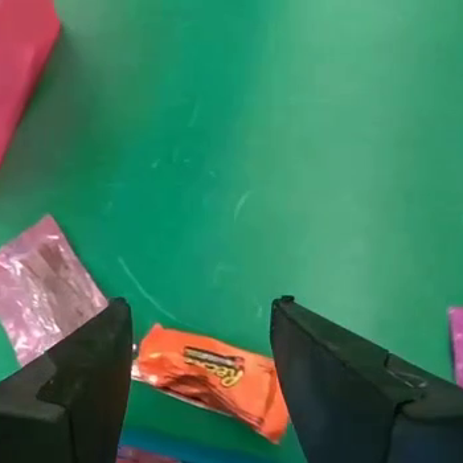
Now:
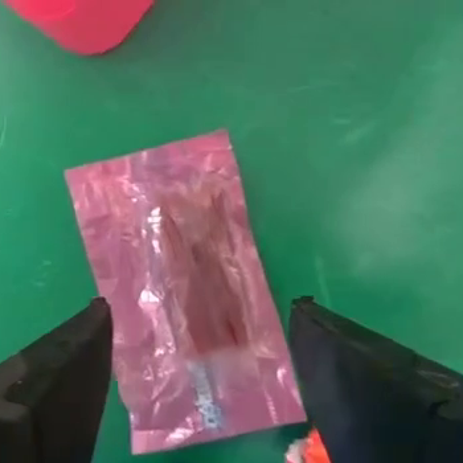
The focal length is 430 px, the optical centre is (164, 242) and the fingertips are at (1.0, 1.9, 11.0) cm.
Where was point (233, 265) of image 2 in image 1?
[70, 279]
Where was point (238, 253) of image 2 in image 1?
[72, 272]
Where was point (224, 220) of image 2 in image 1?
[60, 259]
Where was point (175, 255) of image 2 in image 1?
[38, 287]
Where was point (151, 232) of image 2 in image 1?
[22, 281]
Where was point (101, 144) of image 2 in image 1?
out of view
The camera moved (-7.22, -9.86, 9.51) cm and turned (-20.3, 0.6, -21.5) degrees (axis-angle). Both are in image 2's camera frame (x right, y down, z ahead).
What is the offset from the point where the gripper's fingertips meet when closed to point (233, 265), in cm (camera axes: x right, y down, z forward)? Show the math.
Same point in image 1: (70, 279)
Lens distortion: small
With the camera's turn undone = (70, 279) rotated by (20.3, -0.6, 21.5) degrees = (83, 87)
Parallax in y = 87 − 265 = -178 px
Pixels from centre = 87 − 242 = -155 px
Depth = (focal length × move down − pixels from centre × move ahead) / parallax = (430 × (-9.86) − (-155) × 9.51) / (-178) = (-4239.8 − (-1474.05)) / (-178) = -2765.75 / (-178) = 15.5 cm
Right of the camera = (x − centre x) × depth / focal length = (233 − 164) × 15.5 / 430 = 2.5 cm
Down from the camera = (y − centre y) × depth / focal length = (265 − 242) × 15.5 / 430 = 0.8 cm
From the fingertips = (right, down, depth) − fingertips = (2.5, 0.8, 15.5) − (1.0, 1.9, 11.0) = (1.5, -1.1, 4.5) cm
Between the fingers? no
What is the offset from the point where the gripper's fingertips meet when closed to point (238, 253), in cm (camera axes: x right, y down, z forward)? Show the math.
Same point in image 1: (72, 272)
Lens distortion: small
With the camera's turn undone = (72, 272) rotated by (20.3, -0.6, 21.5) degrees = (87, 80)
Parallax in y = 80 − 253 = -173 px
Pixels from centre = 80 − 242 = -162 px
Depth = (focal length × move down − pixels from centre × move ahead) / parallax = (430 × (-9.86) − (-162) × 9.51) / (-173) = (-4239.8 − (-1540.62)) / (-173) = -2699.18 / (-173) = 15.6 cm
Right of the camera = (x − centre x) × depth / focal length = (238 − 164) × 15.6 / 430 = 2.7 cm
Down from the camera = (y − centre y) × depth / focal length = (253 − 242) × 15.6 / 430 = 0.4 cm
From the fingertips = (right, down, depth) − fingertips = (2.7, 0.4, 15.6) − (1.0, 1.9, 11.0) = (1.7, -1.5, 4.6) cm
Between the fingers? no
